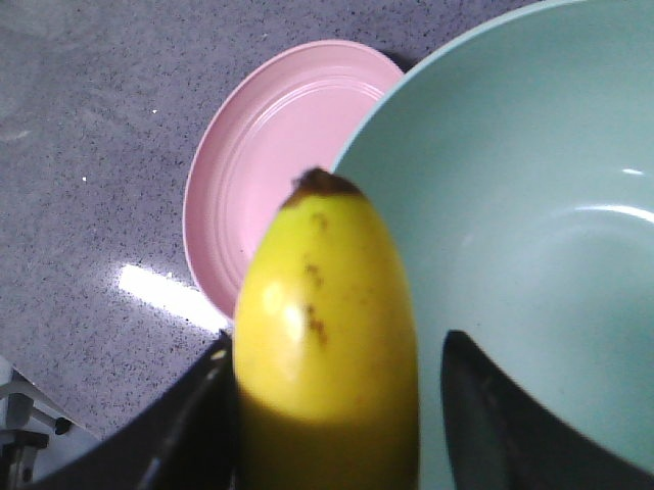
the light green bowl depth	24 cm
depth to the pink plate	37 cm
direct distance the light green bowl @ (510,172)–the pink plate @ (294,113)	18 cm
